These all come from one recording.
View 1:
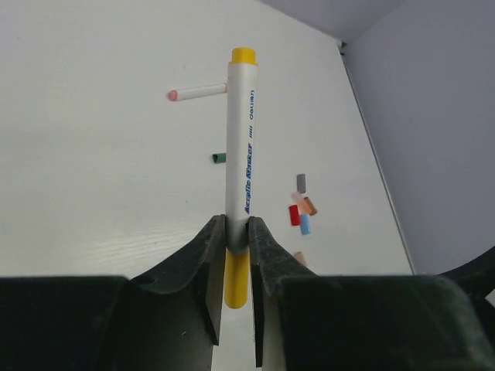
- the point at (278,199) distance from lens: 450 mm
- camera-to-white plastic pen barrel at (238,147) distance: 136 mm
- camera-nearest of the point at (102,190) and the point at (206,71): The point at (102,190)
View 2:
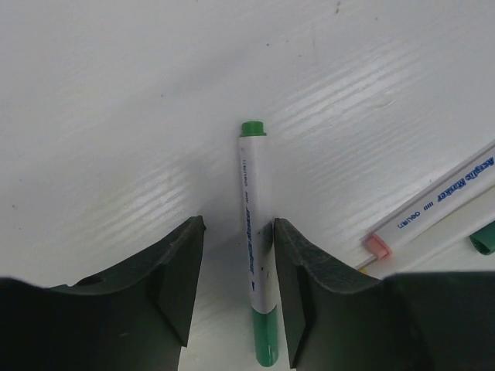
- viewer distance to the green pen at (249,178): 142 mm
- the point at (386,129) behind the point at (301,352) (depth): 74 mm
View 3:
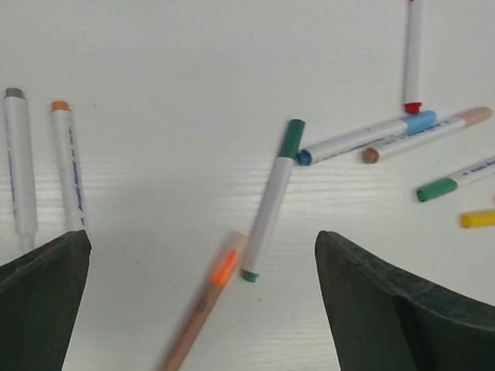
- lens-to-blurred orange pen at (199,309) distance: 284 mm
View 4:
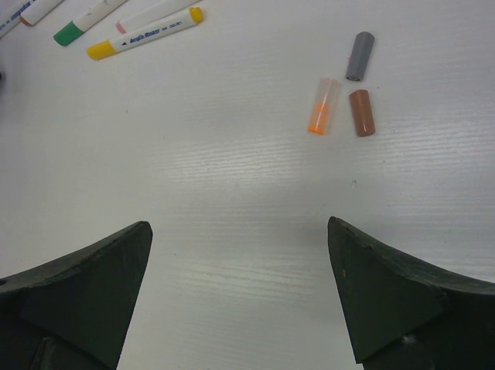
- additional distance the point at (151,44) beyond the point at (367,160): 60 mm
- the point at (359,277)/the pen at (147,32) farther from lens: The pen at (147,32)
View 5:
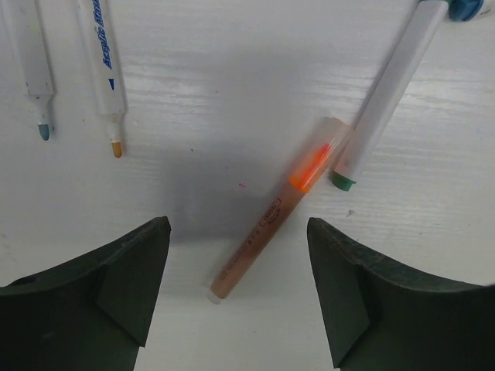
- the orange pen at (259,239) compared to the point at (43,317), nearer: The point at (43,317)
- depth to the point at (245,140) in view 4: 245 mm
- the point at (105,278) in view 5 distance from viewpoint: 89 mm
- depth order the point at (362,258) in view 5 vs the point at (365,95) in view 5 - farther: The point at (365,95) in view 5
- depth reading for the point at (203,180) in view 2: 146 mm
